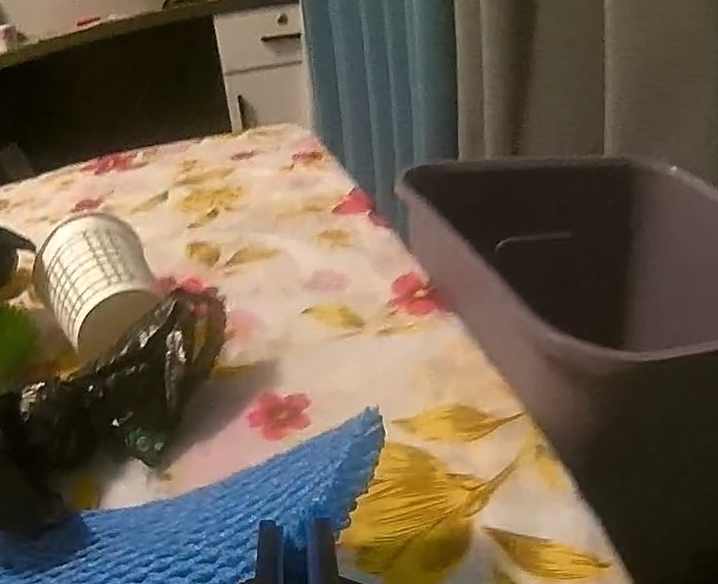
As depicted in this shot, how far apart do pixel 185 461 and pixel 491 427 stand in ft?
0.42

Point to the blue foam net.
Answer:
(150, 557)

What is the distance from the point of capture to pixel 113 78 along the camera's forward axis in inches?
59.22

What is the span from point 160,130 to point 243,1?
0.45 metres

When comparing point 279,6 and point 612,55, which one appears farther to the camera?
point 279,6

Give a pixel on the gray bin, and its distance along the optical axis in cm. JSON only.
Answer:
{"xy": [670, 302], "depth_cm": 43.2}

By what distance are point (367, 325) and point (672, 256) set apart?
0.873 feet

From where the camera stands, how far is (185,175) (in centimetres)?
57.3

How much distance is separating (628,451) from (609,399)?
0.04 meters

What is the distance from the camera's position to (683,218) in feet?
1.34

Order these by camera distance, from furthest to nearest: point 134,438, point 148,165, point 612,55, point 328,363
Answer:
point 148,165 > point 612,55 > point 328,363 > point 134,438

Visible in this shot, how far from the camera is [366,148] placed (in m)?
1.08

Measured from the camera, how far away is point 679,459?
0.24 meters

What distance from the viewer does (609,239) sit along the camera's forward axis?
17.74 inches

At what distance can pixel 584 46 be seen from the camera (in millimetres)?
462

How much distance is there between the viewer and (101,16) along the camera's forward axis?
1708mm

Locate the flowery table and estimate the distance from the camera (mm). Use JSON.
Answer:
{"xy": [492, 499], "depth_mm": 211}

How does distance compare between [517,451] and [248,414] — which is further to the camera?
[248,414]

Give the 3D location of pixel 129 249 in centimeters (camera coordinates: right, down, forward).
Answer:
(-11.9, -2.5, 30.3)

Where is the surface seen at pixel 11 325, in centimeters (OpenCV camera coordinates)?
(-19.3, 1.3, 29.9)
